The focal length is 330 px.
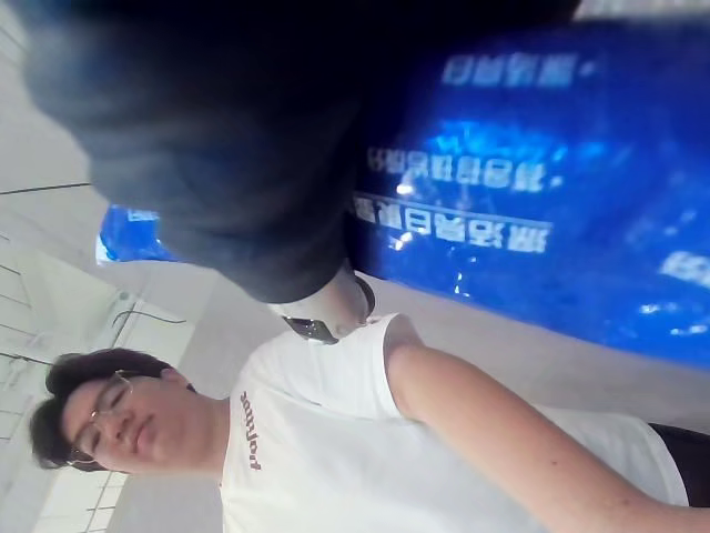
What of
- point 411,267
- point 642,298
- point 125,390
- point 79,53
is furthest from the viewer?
point 125,390

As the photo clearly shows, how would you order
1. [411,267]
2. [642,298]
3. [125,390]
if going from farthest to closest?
[125,390] → [411,267] → [642,298]

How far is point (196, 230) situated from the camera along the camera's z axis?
0.07 meters

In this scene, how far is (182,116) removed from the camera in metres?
0.05

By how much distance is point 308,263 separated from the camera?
85 mm

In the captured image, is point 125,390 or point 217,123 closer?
point 217,123

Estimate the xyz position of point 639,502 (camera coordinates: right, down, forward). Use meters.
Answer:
(0.205, 0.156, 0.226)

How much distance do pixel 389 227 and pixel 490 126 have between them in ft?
0.10

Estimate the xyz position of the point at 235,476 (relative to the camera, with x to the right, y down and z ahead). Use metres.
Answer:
(-0.166, 0.300, 0.503)

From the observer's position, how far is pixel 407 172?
71 millimetres

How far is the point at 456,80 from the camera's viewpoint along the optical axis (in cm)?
6.2

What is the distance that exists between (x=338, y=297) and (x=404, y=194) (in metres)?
0.04

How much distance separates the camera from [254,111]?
0.05 meters

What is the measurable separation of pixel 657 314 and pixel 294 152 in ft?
0.24

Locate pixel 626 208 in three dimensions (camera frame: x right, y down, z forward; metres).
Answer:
(0.047, -0.012, 0.056)

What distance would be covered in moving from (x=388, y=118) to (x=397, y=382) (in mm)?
341

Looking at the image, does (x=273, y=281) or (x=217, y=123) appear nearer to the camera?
(x=217, y=123)

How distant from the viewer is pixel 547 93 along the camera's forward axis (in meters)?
0.06

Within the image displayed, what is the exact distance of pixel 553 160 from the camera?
5.8cm

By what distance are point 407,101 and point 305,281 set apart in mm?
48

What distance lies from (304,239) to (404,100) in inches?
1.41

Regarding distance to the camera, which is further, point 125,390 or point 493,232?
point 125,390

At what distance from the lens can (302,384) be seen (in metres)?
0.47
